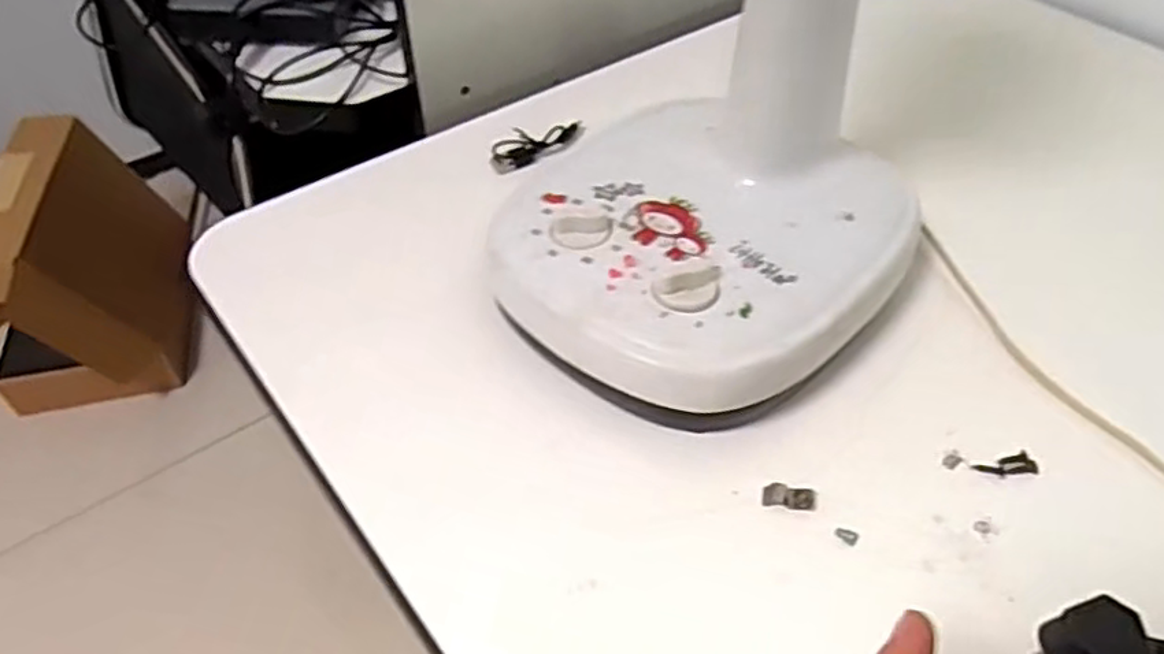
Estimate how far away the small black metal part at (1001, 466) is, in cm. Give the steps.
Edge pixels: (969, 468), (1037, 462)
Actual span ≈ 3.1 cm
Span in the image = √((1037 − 969)² + (468 − 462)²) = 68 px
Focal length ≈ 810 px
Depth = focal length × actual span / span in the image = 810 × 3.1 / 68 = 36.9 cm
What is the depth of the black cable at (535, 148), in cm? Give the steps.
Edge pixels: (492, 167), (580, 121)
Actual span ≈ 6.5 cm
Span in the image = √((580 − 492)² + (167 − 121)²) = 99 px
Depth = focal length × actual span / span in the image = 810 × 6.5 / 99 = 53.2 cm
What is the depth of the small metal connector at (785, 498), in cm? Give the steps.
Edge pixels: (761, 493), (816, 500)
Actual span ≈ 2.4 cm
Span in the image = √((816 − 761)² + (500 − 493)²) = 55 px
Depth = focal length × actual span / span in the image = 810 × 2.4 / 55 = 35.3 cm
